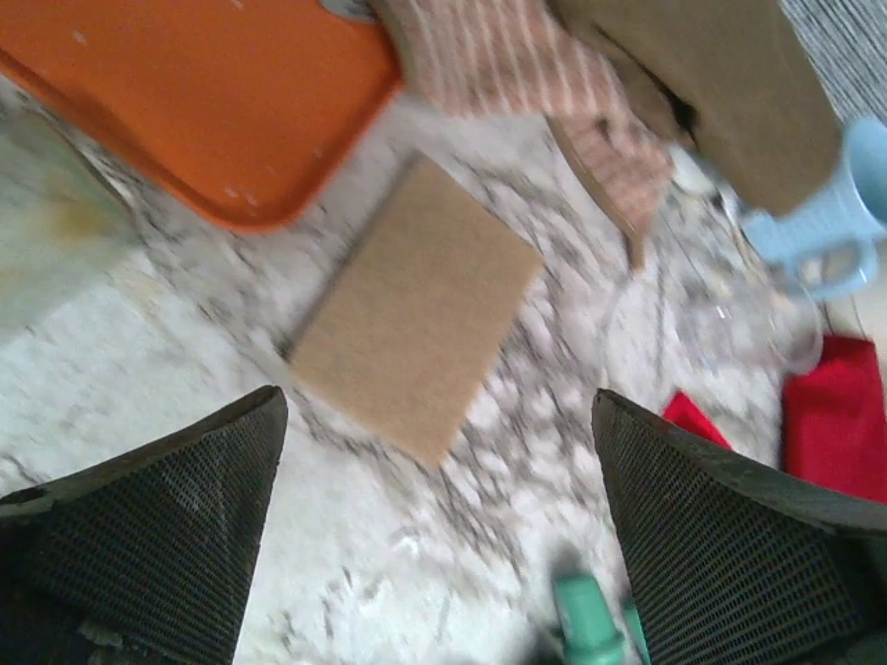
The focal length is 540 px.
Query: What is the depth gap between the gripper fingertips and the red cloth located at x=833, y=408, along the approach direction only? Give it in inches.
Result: About 5.9in
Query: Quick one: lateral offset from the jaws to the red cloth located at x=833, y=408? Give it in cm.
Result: 32.3cm right
